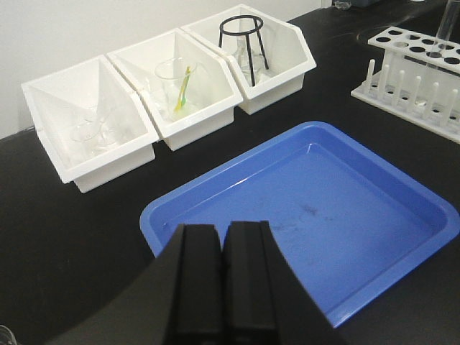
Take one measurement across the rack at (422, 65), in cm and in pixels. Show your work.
Physical span ≈ 14.2 cm
Edge pixels: (405, 118), (432, 36)
Span in the image = √((432 − 405)² + (118 − 36)²) = 86 px
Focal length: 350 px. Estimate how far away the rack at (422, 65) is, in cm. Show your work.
Depth = focal length × physical span ÷ span in the image = 350 × 14.2 ÷ 86 = 57.8 cm
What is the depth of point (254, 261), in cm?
9.4
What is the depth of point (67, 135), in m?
0.627
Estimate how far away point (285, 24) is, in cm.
66.9
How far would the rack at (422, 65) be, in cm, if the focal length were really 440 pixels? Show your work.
Depth = focal length × physical span ÷ span in the image = 440 × 14.2 ÷ 86 = 72.7 cm
